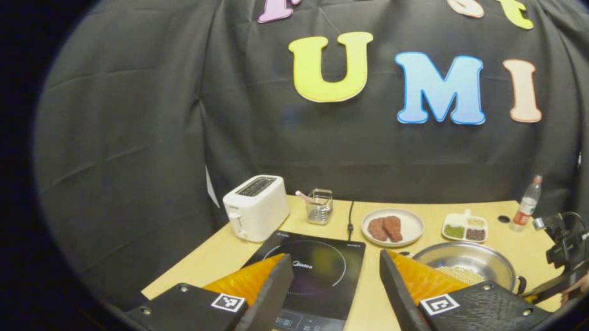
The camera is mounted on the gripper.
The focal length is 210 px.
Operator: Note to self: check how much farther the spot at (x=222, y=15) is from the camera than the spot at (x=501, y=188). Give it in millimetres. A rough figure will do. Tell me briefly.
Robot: Close to 257 mm.
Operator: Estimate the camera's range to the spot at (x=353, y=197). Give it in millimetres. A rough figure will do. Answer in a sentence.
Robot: That's 882 mm.
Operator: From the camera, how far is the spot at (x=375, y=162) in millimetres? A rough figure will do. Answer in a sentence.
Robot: It's roughly 796 mm from the lens.
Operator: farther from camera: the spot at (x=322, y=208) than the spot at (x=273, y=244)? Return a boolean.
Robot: true
